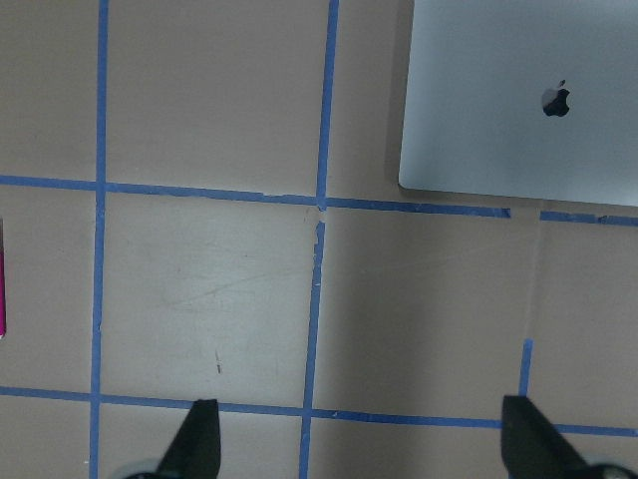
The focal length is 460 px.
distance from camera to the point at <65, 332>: 51.6 cm
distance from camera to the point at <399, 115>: 48.9 cm
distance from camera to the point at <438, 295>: 50.9 cm
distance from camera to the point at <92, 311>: 51.4 cm
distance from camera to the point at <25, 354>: 51.9 cm
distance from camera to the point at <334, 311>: 51.2 cm
